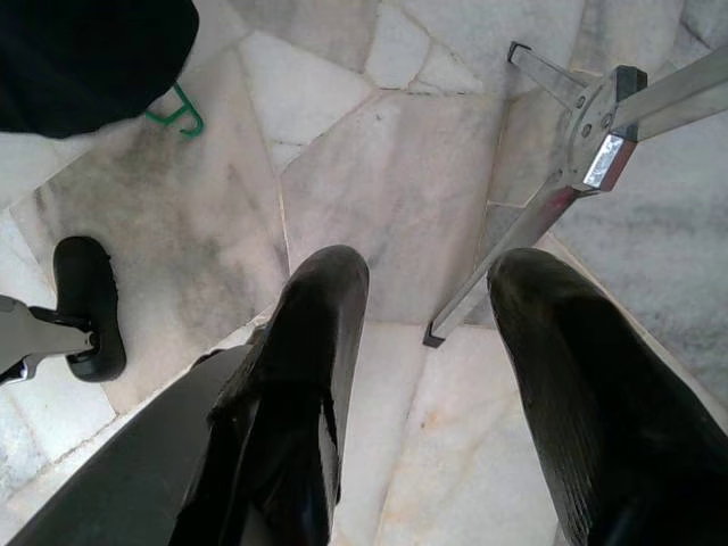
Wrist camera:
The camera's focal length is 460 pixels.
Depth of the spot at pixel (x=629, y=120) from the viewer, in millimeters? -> That's 292 millimeters.
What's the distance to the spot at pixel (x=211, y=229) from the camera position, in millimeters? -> About 636 millimeters.
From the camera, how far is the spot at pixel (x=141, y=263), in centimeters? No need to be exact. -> 63 centimeters, roughly.
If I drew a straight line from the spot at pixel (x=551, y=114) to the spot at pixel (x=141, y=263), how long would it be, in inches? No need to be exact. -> About 24 inches, straight-line.
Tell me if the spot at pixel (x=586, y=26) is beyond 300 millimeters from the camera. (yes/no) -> Yes
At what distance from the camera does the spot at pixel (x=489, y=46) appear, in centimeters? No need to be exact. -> The depth is 63 centimeters.
